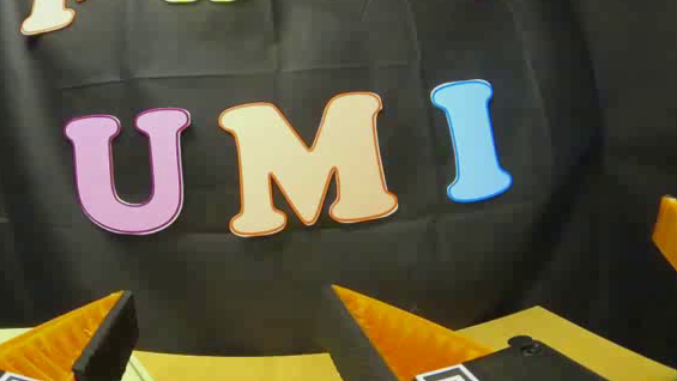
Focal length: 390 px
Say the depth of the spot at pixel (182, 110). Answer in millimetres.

Maybe 745 mm.

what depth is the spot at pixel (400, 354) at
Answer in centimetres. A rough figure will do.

Its depth is about 12 cm.

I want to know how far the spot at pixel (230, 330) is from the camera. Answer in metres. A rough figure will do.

Depth: 0.77 m.

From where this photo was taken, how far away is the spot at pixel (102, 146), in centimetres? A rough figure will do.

Its depth is about 72 cm.

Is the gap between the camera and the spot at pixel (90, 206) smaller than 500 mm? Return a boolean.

false

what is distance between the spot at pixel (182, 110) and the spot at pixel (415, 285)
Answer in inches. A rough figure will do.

Close to 26 in.

